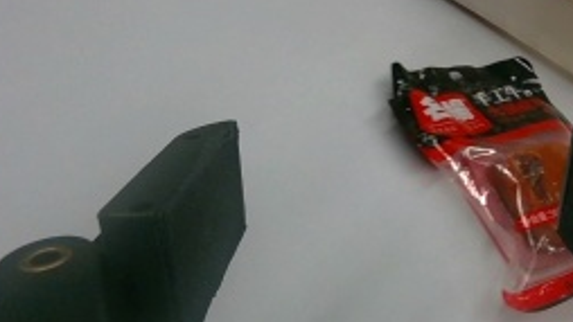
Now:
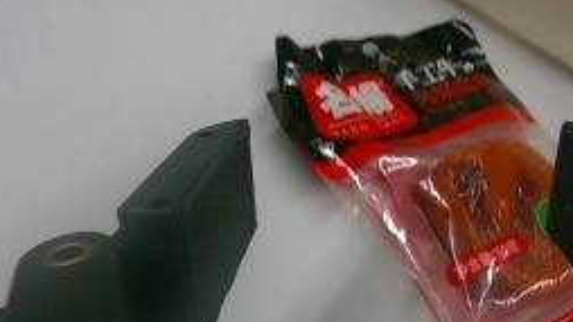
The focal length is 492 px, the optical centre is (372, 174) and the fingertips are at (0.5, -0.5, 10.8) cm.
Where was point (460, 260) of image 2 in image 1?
[525, 215]
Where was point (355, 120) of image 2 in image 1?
[447, 123]
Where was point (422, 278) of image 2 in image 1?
[496, 228]
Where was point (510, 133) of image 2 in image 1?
[560, 140]
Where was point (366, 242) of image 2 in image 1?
[457, 203]
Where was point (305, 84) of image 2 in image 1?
[413, 96]
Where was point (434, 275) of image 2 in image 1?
[505, 225]
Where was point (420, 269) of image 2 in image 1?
[495, 221]
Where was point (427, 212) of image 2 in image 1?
[498, 187]
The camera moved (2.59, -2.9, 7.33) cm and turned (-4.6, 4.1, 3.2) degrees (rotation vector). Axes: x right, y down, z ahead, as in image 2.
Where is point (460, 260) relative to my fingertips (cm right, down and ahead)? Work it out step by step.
Same point in image 1: (525, 215)
Lens distortion: small
Corrected for the turn = (525, 215) rotated by (4.6, -4.1, -3.2) degrees = (488, 168)
Parallax in y = 168 - 260 = -92 px
Pixels from centre = 168 - 174 = -6 px
Depth = (focal length × move down - pixels from centre × move ahead) / parallax = (492 × (-2.9) - (-6) × 7.33) / (-92) = (-1426.8 - (-43.98)) / (-92) = -1382.82 / (-92) = 15.0 cm
Right of the camera = (x - centre x) × depth / focal length = (460 - 372) × 15.0 / 492 = 2.7 cm
Down from the camera = (y - centre y) × depth / focal length = (260 - 174) × 15.0 / 492 = 2.6 cm
Offset = (right, down, depth) - fingertips = (2.7, 2.6, 15.0) - (0.5, -0.5, 10.8) = (2.2, 3.1, 4.2) cm
Between the fingers? no
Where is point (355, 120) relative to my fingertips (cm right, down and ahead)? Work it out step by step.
Same point in image 1: (447, 123)
Lens distortion: small
Corrected for the turn = (447, 123) rotated by (4.6, -4.1, -3.2) degrees = (408, 80)
Parallax in x = 408 - 355 = 53 px
Pixels from centre = 408 - 372 = 36 px
Depth = (focal length × move right - pixels from centre × move ahead) / parallax = (492 × 2.59 - 36 × 7.33) / 53 = (1274.28 - 263.88) / 53 = 1010.4 / 53 = 19.1 cm
Right of the camera = (x - centre x) × depth / focal length = (355 - 372) × 19.1 / 492 = -0.7 cm
Down from the camera = (y - centre y) × depth / focal length = (120 - 174) × 19.1 / 492 = -2.1 cm
Offset = (right, down, depth) - fingertips = (-0.7, -2.1, 19.1) - (0.5, -0.5, 10.8) = (-1.2, -1.6, 8.3) cm
Between the fingers? no
